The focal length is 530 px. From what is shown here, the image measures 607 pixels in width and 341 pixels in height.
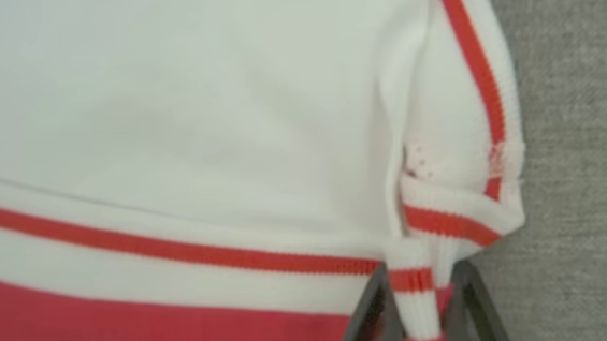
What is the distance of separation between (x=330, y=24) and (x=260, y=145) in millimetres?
26

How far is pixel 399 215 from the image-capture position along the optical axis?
92 mm

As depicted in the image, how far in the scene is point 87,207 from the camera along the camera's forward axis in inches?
4.51

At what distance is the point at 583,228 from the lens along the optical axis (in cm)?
8.8

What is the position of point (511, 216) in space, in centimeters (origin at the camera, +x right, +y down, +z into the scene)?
(3.7, 0.8, 9.0)

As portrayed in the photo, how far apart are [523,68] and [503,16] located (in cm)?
1.1

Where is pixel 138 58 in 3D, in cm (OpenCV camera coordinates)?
(-3.1, -2.1, 11.3)

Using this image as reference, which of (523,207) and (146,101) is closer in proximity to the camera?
(523,207)

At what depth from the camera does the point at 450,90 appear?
0.308 feet

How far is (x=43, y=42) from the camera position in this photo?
12.1 centimetres

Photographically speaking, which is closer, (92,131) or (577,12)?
(577,12)

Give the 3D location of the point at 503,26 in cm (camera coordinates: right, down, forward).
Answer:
(3.8, -2.7, 9.8)

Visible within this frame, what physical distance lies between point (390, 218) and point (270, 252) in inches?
0.96

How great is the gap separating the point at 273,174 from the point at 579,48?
6.2 centimetres

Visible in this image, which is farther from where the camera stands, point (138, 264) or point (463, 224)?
point (138, 264)

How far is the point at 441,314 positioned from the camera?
82mm

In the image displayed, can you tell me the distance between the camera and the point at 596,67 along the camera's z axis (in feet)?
0.302

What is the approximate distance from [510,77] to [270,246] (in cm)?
5.4

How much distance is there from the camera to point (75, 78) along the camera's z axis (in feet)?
0.384

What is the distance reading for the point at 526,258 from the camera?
9.0 centimetres

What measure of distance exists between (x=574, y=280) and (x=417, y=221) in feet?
0.101
